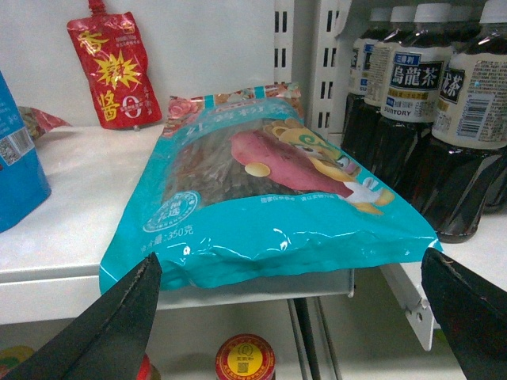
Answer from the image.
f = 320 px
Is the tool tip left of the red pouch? no
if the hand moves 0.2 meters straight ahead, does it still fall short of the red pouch yes
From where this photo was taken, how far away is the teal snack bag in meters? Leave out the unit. 0.208
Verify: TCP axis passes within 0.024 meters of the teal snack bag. no
